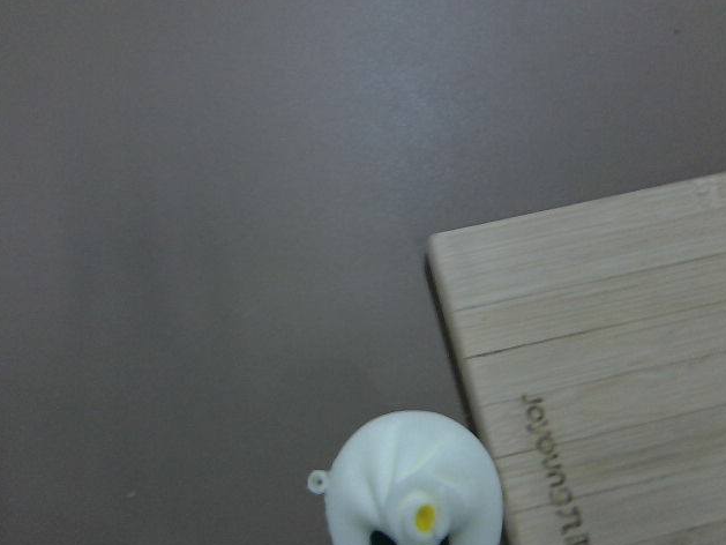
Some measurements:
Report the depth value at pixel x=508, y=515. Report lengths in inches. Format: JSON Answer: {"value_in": 9.2}
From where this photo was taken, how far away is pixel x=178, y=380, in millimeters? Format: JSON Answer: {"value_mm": 261}
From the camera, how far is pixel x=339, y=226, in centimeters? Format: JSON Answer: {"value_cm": 28.6}
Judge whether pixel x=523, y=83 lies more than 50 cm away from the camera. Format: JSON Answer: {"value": false}
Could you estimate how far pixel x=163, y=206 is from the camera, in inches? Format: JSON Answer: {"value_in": 11.4}
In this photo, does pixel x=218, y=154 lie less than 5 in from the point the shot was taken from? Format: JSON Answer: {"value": false}
